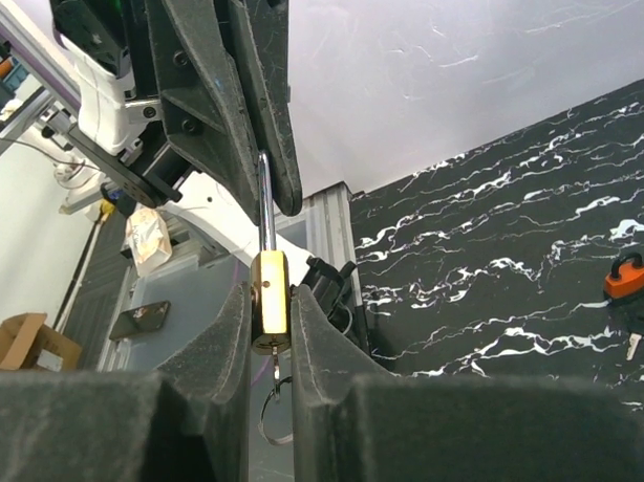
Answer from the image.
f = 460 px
I need to know whether the shackle seen at 264,205 is less than 0.06 m from the hand's fingertips. Reply YES or NO.

YES

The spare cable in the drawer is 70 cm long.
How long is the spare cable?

The spare cable is 70 cm long.

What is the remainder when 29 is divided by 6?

Five

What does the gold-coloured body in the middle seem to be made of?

It seems to be made of brass.

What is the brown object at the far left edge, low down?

A cardboard box

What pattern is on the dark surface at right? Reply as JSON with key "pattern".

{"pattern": "white marble-like veins"}

